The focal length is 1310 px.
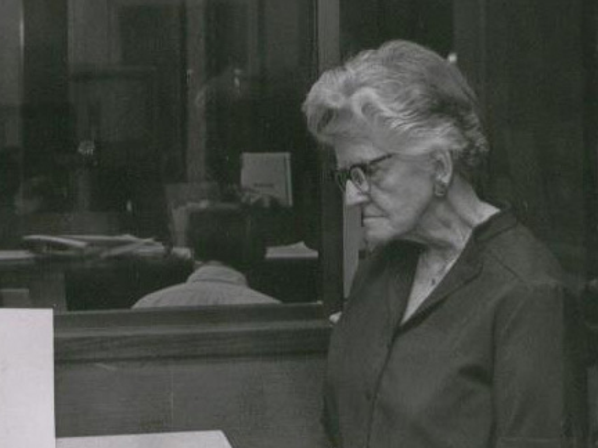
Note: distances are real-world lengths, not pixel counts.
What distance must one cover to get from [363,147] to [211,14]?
58 cm

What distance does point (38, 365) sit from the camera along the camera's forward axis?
1.83m

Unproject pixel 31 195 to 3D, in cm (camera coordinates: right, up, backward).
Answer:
(-49, 5, -235)

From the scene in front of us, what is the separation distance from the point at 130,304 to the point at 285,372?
306 millimetres

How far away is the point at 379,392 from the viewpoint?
1999 mm

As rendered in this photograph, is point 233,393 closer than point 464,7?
Yes

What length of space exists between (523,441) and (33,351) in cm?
70

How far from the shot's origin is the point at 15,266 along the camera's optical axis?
233 cm

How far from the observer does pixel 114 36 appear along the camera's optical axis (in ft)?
7.83

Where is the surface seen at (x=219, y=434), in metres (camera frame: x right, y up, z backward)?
(-0.13, -0.34, -2.09)

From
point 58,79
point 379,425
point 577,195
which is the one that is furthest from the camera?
point 577,195

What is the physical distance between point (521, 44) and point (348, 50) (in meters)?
0.67

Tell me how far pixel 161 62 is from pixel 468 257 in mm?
746

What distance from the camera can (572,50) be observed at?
122 inches

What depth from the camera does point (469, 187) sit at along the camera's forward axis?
2.07 m

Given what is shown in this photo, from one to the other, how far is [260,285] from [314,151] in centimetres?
27

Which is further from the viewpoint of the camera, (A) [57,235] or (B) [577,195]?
(B) [577,195]

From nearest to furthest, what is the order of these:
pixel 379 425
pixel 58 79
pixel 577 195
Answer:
pixel 379 425, pixel 58 79, pixel 577 195

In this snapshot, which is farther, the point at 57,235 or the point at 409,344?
the point at 57,235

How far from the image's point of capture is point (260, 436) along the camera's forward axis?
7.65ft

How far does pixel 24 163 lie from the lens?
2343 mm

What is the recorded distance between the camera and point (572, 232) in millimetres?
2998

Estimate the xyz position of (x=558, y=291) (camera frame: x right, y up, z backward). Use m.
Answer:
(0.38, -0.10, -1.96)
